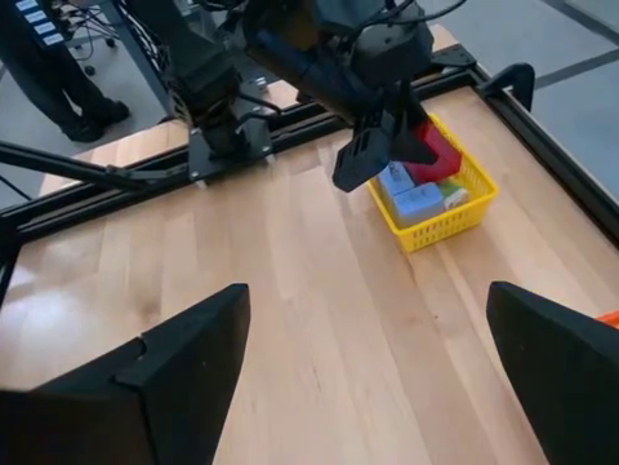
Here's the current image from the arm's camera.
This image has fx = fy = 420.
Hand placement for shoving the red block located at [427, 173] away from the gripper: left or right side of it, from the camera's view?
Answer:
Left
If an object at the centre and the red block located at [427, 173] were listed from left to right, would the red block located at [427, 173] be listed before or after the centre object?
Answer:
After
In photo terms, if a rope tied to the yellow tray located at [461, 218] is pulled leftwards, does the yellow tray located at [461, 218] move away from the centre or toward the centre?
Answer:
Toward the centre
